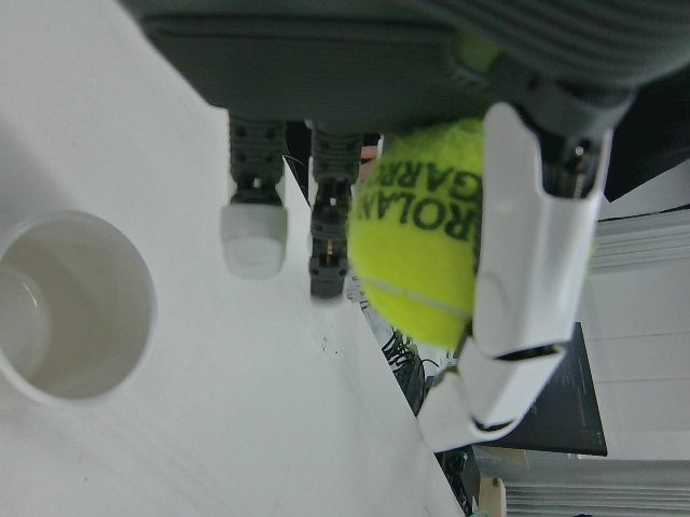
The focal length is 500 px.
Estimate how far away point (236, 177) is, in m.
0.129
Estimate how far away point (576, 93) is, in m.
0.068
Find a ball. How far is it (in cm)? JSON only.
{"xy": [421, 260], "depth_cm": 10.4}
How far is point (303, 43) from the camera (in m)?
0.083
